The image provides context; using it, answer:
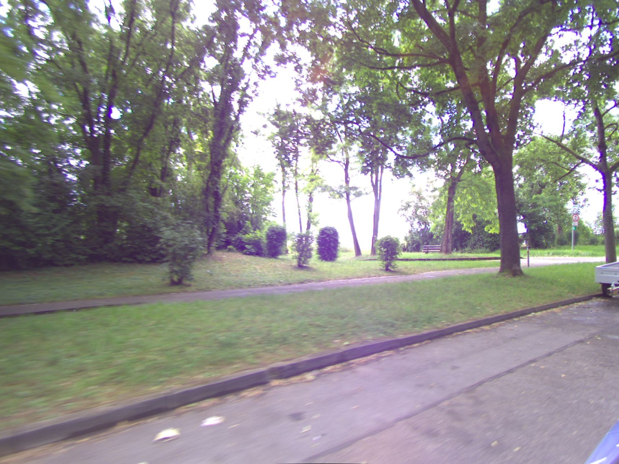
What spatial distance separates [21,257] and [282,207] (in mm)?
28167

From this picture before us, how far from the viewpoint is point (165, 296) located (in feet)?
30.0

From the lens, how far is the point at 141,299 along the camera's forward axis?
8.75 m

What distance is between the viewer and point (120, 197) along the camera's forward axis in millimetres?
13234

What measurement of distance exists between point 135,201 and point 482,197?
2222cm

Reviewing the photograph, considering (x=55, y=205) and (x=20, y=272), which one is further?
(x=55, y=205)

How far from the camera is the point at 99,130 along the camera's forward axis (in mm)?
14194

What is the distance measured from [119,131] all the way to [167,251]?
5447 millimetres

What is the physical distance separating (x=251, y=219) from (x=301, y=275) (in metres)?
9.67

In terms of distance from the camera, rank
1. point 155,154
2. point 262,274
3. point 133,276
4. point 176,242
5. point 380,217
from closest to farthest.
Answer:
point 176,242 → point 133,276 → point 262,274 → point 155,154 → point 380,217

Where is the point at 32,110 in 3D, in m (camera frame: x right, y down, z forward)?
(-4.85, -2.06, 6.93)

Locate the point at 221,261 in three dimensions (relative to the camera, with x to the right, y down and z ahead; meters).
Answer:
(-3.57, 1.15, 15.88)

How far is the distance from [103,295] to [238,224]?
14.2m

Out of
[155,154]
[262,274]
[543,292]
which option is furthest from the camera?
[155,154]

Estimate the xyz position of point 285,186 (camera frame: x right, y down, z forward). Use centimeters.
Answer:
(-228, -431, 3791)

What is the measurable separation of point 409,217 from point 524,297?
151 ft

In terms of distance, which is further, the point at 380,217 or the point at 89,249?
the point at 380,217

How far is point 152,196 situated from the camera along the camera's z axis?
17.9m

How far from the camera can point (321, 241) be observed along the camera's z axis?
19.9m

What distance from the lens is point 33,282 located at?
10.3 m

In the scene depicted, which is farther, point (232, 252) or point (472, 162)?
point (232, 252)

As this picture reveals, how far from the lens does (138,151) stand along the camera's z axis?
14717mm

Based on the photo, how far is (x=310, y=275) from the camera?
1358cm
